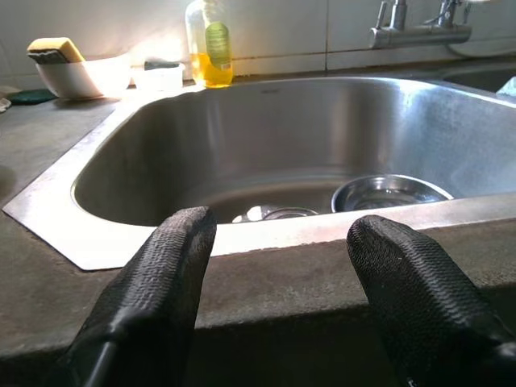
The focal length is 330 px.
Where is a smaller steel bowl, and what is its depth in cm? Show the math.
Position in the image: (380, 191)
Edges: (333, 196), (433, 185)
Size in pixels = √((433 - 333)² + (196 - 185)²) = 101 px
True size ≈ 14.6 cm
Distance from the camera = focal length · true size / size in pixels = 330 · 14.6 / 101 = 47.7 cm
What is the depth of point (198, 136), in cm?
54.7
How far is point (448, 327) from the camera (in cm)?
5.8
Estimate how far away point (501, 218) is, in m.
0.15
